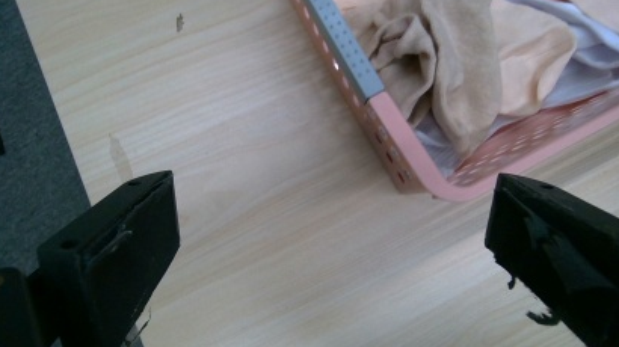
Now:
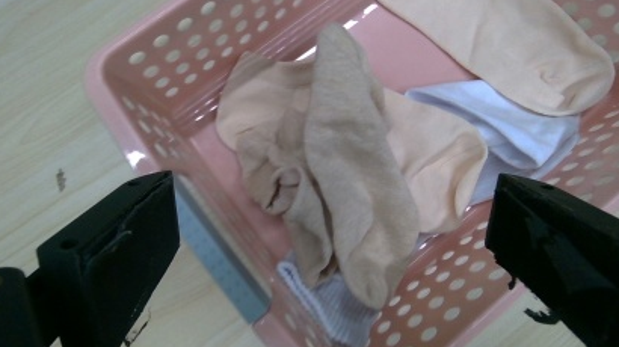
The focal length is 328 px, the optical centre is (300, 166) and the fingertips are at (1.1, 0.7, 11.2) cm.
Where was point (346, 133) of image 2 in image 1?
out of view
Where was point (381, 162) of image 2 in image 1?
[481, 27]
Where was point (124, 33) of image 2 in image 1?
out of view
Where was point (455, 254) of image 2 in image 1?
[525, 140]
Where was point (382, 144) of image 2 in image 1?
[486, 8]
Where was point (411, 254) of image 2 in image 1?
[490, 127]
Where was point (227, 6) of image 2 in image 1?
out of view
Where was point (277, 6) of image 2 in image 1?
out of view
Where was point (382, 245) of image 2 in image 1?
[464, 115]
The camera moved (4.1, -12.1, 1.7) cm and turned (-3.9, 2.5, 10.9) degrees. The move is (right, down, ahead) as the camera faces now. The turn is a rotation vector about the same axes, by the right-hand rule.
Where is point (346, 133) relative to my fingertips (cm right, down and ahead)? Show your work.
Same point in image 1: out of view, so can't triangulate
Depth ~ 17.8 cm
Right of the camera = (x - centre x) * depth / focal length = (346 - 300) * 17.8 / 328 = 2.5 cm
Down from the camera = (y - centre y) * depth / focal length = (133 - 166) * 17.8 / 328 = -1.8 cm
Offset = (right, down, depth) - fingertips = (2.5, -1.8, 17.8) - (1.1, 0.7, 11.2) = (1.4, -2.5, 6.6) cm
Between the fingers? no
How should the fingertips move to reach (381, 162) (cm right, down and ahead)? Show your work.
Same point in image 1: (481, 27)
Lens distortion: small
Without the rotation = (481, 27) rotated by (3.9, -2.5, -10.9) degrees = (437, -28)
Disparity in y = -28 - 162 = -190 px
Pixels from centre = -28 - 166 = -194 px
Depth = (focal length * move down - pixels from centre * move ahead) / disparity = (328 * (-12.1) - (-194) * 1.7) / (-190) = (-3968.8 - (-329.8)) / (-190) = -3639 / (-190) = 19.2 cm
Right of the camera = (x - centre x) * depth / focal length = (381 - 300) * 19.2 / 328 = 4.7 cm
Down from the camera = (y - centre y) * depth / focal length = (162 - 166) * 19.2 / 328 = -0.2 cm
Offset = (right, down, depth) - fingertips = (4.7, -0.2, 19.2) - (1.1, 0.7, 11.2) = (3.6, -0.9, 8.0) cm
Between the fingers? no
